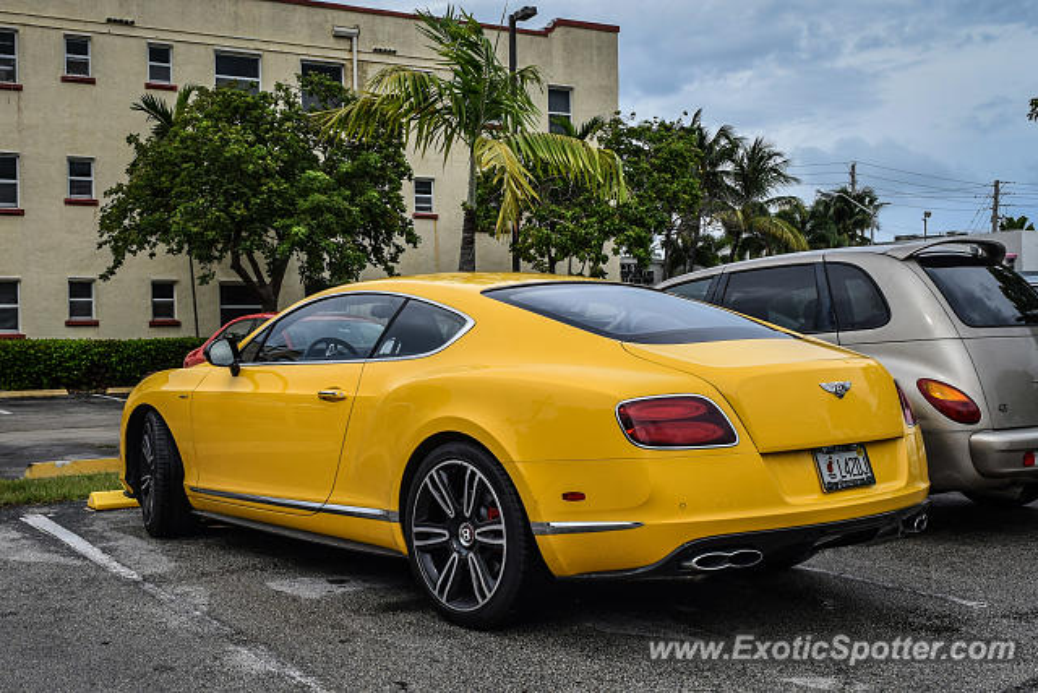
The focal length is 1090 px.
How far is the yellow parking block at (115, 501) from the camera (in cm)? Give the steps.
Opposite edges: (86, 502), (136, 499)
True span: about 33.7 cm
Span in the image = sqrt((136 - 86)^2 + (502 - 499)^2) = 50 px
Depth = focal length * true span / span in the image = 1090 * 33.7 / 50 = 734.7 cm
